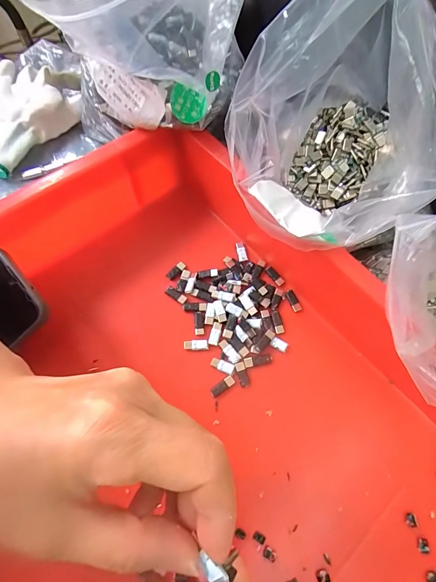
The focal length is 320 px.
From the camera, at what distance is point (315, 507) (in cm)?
24.0

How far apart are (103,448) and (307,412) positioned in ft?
0.666

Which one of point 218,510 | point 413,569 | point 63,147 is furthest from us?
point 63,147

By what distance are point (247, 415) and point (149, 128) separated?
0.262 m

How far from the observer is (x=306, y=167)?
0.277m

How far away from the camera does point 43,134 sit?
0.375m

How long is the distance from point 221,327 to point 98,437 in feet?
0.617

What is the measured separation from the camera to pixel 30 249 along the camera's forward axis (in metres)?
0.280

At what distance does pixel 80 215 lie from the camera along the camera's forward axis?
293 mm

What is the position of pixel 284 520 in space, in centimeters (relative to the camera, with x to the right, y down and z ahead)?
(5.0, 17.1, 23.7)

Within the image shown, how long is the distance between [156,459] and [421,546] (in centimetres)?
24.3

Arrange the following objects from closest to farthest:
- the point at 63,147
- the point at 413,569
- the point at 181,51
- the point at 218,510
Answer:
the point at 218,510 → the point at 413,569 → the point at 181,51 → the point at 63,147

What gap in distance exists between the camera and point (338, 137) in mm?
273

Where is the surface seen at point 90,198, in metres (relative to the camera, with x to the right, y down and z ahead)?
(-0.113, -0.084, 0.289)

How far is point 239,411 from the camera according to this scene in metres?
0.266

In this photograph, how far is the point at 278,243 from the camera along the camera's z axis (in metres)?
0.309

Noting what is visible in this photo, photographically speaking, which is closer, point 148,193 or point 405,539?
point 405,539

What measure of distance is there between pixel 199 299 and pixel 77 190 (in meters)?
0.141

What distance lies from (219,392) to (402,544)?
17.1 centimetres

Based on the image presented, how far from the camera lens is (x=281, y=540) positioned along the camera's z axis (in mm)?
232

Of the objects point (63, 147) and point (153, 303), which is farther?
point (63, 147)

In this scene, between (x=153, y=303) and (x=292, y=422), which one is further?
(x=153, y=303)

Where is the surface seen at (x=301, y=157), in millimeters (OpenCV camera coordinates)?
(76, -120, 277)
